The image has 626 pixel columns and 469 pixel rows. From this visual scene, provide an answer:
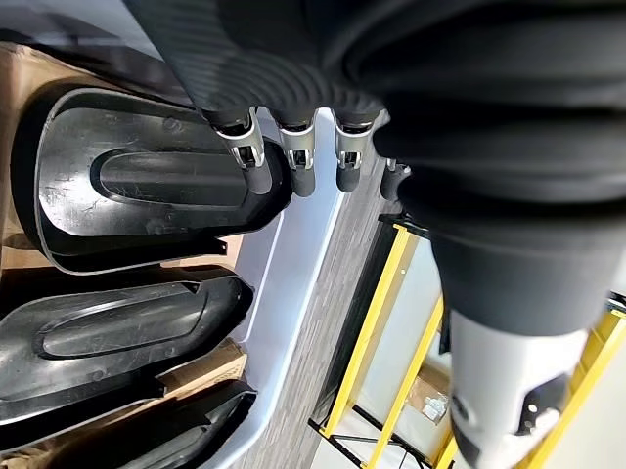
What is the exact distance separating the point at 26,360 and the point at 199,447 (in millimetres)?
239

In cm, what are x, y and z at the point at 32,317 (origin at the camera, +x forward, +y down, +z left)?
(26.0, 5.5, 24.3)

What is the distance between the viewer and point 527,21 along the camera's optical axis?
3.9cm

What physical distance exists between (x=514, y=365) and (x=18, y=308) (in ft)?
1.015

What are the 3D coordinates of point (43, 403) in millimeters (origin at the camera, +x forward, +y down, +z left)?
(290, 144, 262)

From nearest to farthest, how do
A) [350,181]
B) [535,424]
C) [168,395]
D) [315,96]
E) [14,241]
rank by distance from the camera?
[535,424] → [315,96] → [350,181] → [14,241] → [168,395]

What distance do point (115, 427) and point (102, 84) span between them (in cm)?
33.1

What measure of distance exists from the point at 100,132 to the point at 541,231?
0.326 metres

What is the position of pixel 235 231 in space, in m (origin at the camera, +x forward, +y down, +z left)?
(0.413, -0.028, 0.114)

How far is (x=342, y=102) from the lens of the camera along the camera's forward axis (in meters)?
0.089

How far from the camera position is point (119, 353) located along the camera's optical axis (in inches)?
13.67

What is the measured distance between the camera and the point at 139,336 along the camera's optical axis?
36.2 cm

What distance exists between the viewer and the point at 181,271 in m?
0.354

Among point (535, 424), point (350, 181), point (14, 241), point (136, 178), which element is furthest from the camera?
point (136, 178)

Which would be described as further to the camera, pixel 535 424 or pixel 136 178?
pixel 136 178

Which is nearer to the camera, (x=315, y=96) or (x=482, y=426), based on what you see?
(x=482, y=426)

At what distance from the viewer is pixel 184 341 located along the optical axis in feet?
1.359

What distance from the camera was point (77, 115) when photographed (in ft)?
0.801

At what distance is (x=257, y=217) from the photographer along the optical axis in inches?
17.80

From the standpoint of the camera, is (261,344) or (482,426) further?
(261,344)

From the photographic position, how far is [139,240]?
0.316 meters

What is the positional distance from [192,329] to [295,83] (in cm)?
40.9

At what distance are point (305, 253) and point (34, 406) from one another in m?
0.346
